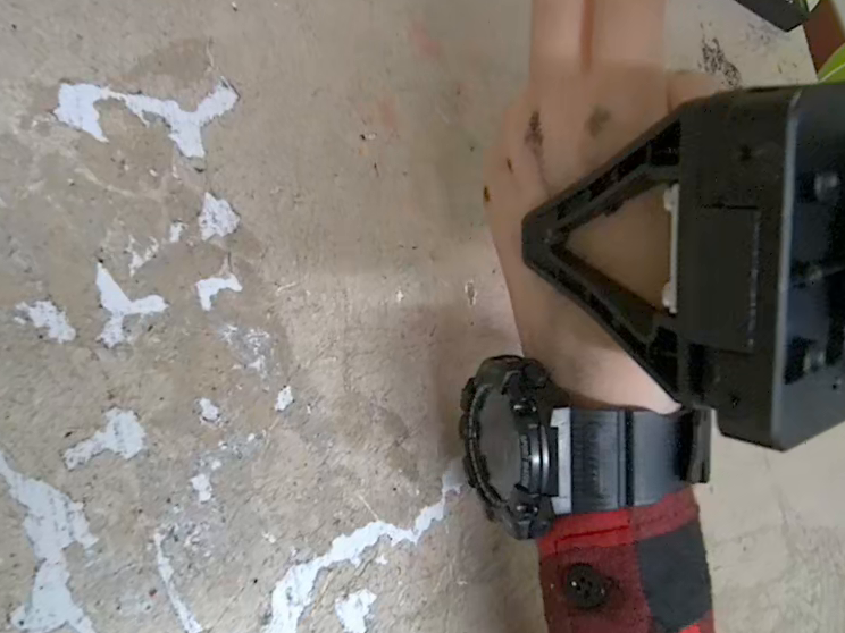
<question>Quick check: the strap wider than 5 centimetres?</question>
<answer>no</answer>
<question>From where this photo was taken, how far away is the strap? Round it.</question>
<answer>Measured from the camera, the strap is 24 centimetres away.</answer>
